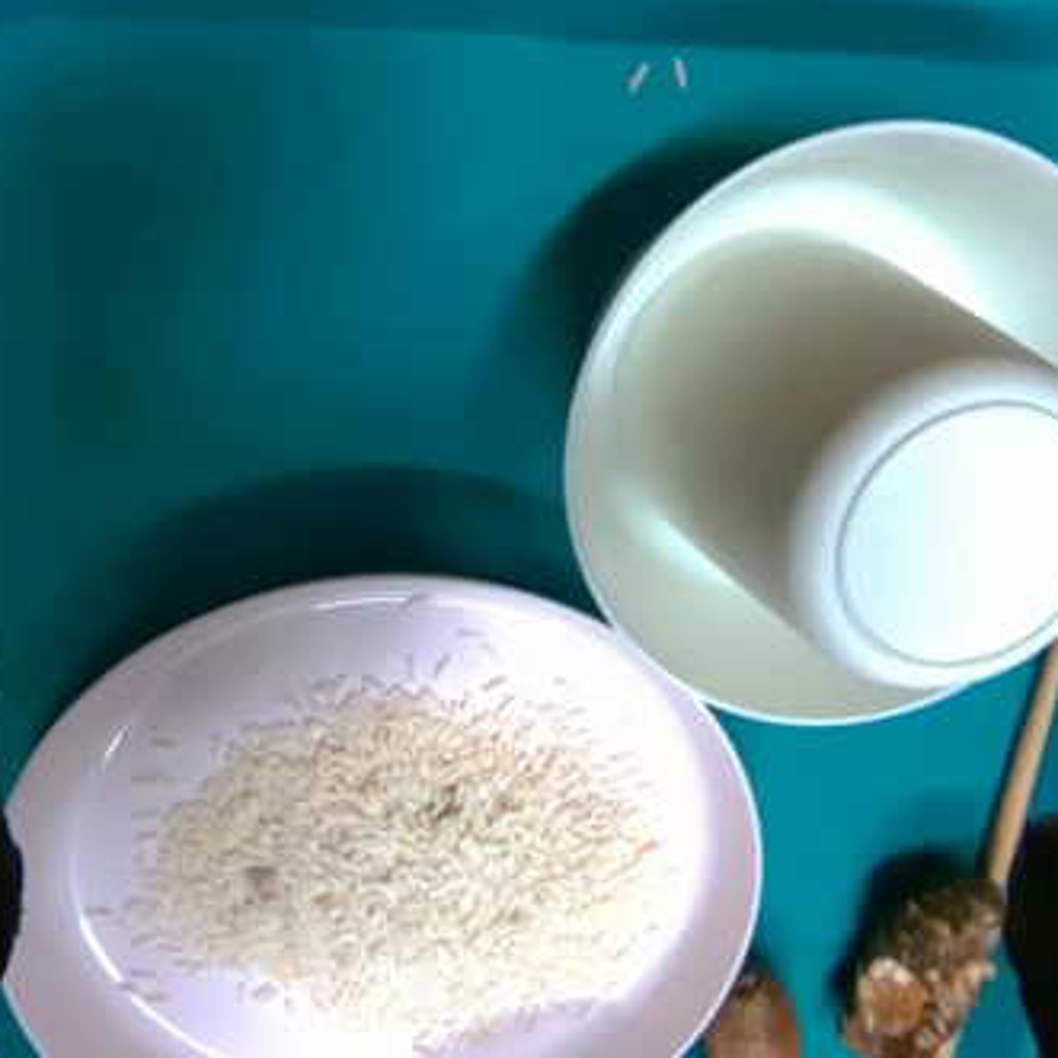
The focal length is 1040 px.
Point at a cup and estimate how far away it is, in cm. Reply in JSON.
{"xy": [874, 455], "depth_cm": 15.3}
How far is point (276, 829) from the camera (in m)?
0.25
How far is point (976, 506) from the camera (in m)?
0.16
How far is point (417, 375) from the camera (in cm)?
23.0
